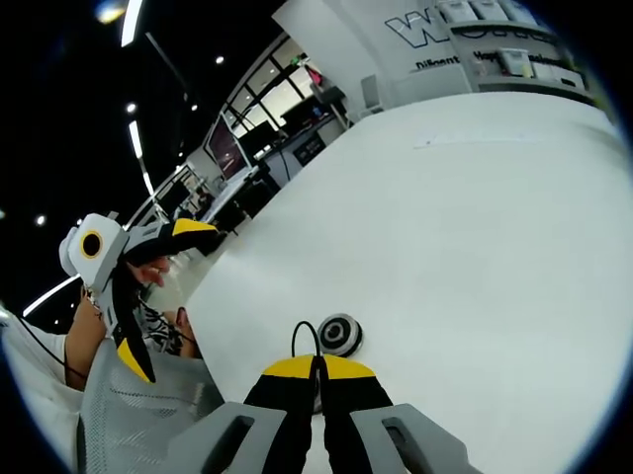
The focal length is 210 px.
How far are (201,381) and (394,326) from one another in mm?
291

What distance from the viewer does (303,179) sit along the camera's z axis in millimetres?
644

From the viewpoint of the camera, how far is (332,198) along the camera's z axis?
422 millimetres

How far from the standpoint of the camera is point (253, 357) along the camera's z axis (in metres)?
0.234

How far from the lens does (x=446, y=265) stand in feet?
0.594

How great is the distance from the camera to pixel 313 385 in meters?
0.071

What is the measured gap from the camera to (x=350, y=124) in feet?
7.155

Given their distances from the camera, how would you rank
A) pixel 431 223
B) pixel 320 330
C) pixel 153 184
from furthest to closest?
pixel 153 184
pixel 431 223
pixel 320 330

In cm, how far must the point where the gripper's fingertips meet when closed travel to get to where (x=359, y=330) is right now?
6.5

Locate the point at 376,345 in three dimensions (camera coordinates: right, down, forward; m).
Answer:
(0.051, 0.084, 0.169)

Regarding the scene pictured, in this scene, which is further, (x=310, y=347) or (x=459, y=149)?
(x=459, y=149)

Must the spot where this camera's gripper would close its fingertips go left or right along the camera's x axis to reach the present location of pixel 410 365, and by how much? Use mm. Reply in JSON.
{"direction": "right", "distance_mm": 69}

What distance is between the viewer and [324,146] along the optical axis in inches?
85.08

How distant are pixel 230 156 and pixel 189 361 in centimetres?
69.1

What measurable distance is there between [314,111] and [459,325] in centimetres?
280.0

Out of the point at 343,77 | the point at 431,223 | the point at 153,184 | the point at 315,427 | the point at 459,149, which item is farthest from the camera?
the point at 153,184

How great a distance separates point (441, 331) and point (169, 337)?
0.811m

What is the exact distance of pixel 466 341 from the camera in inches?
4.85

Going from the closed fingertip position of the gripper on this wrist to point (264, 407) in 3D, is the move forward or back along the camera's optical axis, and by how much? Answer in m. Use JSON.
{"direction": "back", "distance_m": 0.071}

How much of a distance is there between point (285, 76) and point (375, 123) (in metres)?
3.156

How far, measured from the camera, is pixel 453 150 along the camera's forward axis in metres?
0.308

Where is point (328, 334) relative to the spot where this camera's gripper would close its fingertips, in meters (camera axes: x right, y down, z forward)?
(0.005, 0.015, 0.057)

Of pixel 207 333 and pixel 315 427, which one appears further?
pixel 207 333

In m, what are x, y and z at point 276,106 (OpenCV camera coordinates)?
(-0.805, -2.737, 3.187)

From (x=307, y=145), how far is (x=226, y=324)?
6.994 ft

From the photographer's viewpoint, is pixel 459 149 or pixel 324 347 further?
pixel 459 149

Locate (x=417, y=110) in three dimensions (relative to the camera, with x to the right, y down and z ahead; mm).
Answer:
(395, -568, 630)
